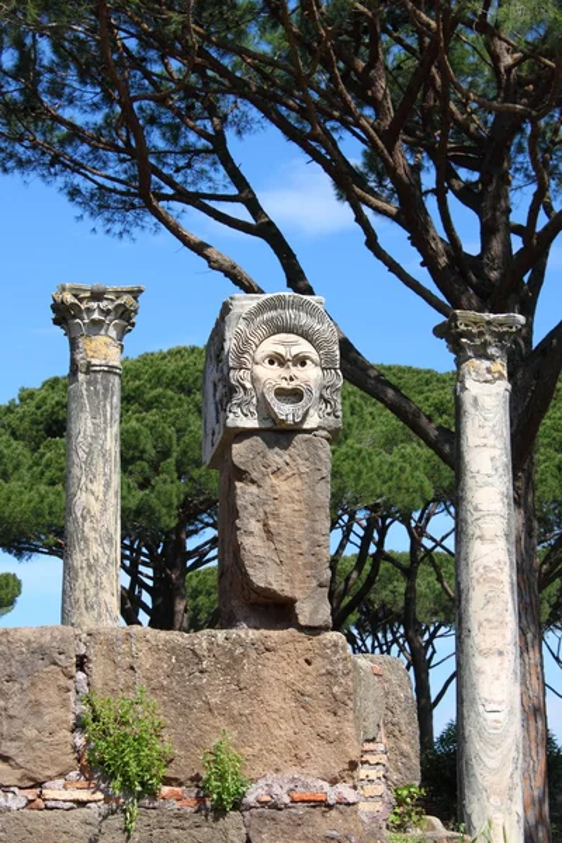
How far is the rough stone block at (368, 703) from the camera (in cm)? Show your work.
Opposite edges: (367, 656), (372, 741)
Physical size: about 34.8 cm
Size in the image = sqrt((372 - 367)^2 + (741 - 656)^2) = 85 px
Focal length: about 1590 px
Distance = focal length * physical size / size in the image = 1590 * 34.8 / 85 = 651.0 cm
